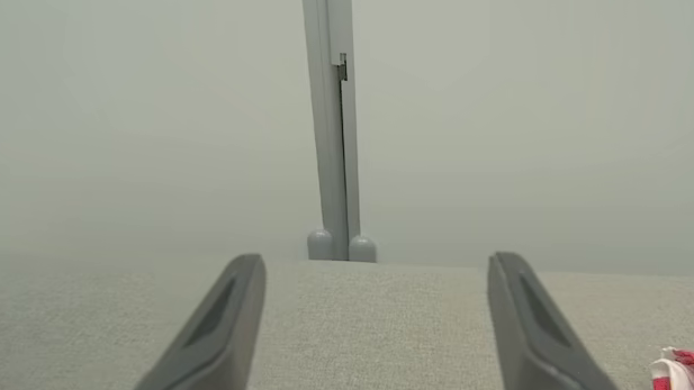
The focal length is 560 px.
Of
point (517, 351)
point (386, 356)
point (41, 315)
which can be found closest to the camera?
point (517, 351)

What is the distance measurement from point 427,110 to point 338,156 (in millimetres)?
147

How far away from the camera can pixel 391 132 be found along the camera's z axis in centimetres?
73.6

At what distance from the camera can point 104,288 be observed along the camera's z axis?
1.587 feet

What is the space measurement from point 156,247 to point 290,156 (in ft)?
0.951

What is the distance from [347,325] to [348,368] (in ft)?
0.163

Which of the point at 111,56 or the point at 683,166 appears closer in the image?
the point at 683,166

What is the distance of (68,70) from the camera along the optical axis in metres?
0.809

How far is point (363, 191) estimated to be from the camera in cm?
78.1

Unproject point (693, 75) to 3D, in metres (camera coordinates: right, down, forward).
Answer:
(0.400, -0.138, 0.626)

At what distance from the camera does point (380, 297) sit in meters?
0.451

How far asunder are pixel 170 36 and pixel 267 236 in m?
0.315

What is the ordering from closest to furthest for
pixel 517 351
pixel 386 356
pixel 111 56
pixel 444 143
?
pixel 517 351
pixel 386 356
pixel 444 143
pixel 111 56

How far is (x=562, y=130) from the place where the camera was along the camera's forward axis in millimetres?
685

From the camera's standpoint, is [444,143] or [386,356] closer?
[386,356]

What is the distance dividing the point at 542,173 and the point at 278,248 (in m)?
0.407

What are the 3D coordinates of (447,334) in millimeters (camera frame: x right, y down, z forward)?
(73, 102, 397)

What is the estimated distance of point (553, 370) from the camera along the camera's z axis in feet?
0.261

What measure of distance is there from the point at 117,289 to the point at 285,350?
18.5 cm

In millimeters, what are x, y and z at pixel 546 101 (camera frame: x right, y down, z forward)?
(244, -115, 675)

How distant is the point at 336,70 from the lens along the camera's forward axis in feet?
2.406

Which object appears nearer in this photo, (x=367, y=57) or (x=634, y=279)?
(x=634, y=279)

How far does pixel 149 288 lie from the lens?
479 millimetres
